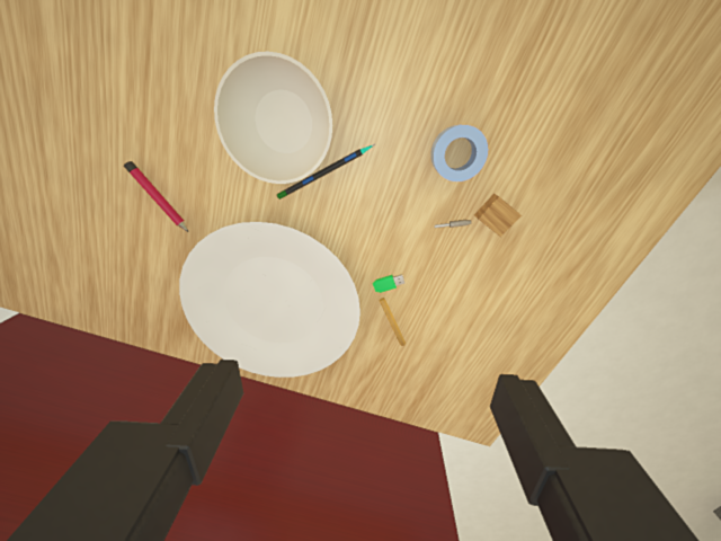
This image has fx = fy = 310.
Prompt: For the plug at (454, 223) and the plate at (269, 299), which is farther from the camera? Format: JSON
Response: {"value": "plate"}

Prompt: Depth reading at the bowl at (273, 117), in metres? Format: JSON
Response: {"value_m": 0.32}

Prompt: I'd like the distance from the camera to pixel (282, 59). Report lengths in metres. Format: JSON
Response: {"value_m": 0.27}

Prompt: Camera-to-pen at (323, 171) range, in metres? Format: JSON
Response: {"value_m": 0.34}

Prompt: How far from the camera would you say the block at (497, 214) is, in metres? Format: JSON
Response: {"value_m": 0.34}

